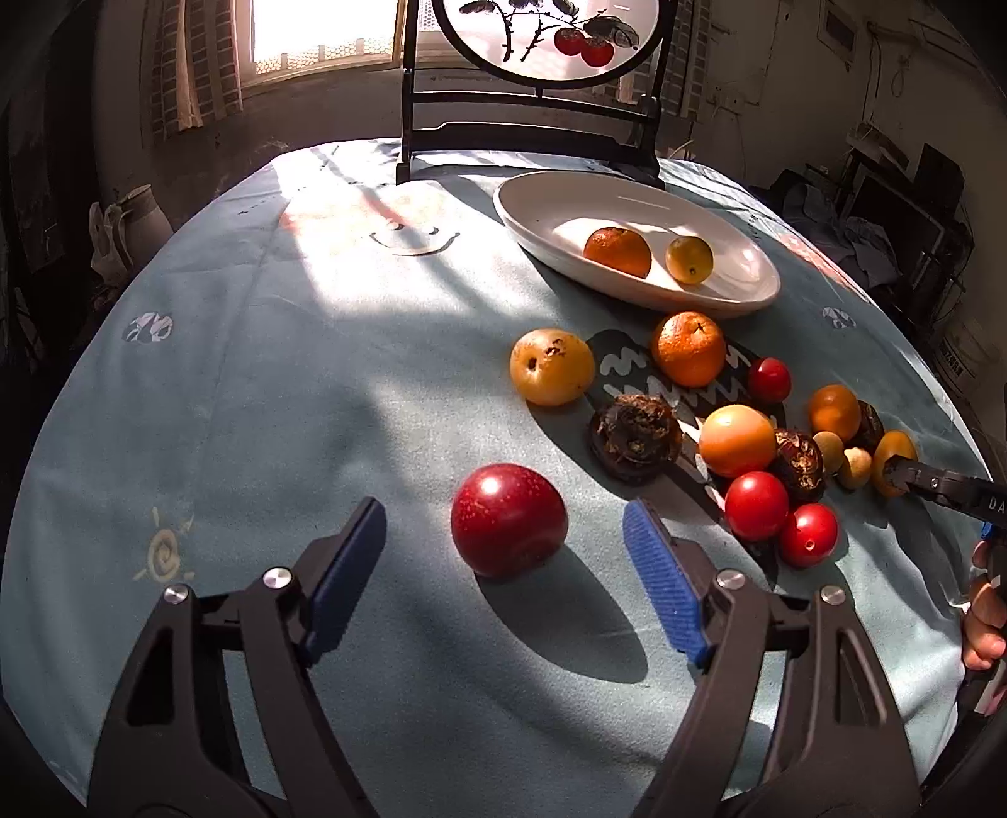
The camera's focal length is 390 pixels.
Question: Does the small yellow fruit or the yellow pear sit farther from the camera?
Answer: the small yellow fruit

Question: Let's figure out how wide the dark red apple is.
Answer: 4 cm

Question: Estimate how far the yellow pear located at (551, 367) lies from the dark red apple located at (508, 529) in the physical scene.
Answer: 8 cm

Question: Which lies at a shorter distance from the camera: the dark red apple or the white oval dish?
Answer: the dark red apple

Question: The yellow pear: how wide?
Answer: 4 cm

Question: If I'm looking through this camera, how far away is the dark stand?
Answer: 44 cm

